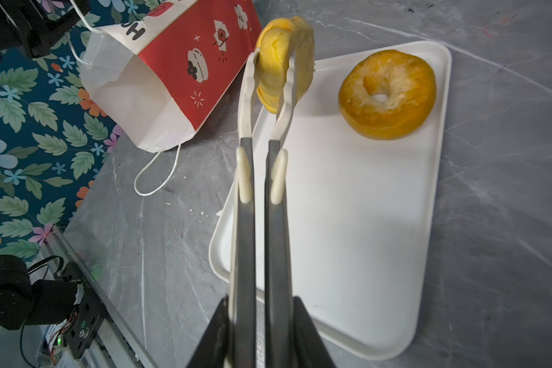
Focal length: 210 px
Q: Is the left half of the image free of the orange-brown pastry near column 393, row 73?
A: yes
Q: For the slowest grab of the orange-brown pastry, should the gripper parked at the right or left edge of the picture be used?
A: left
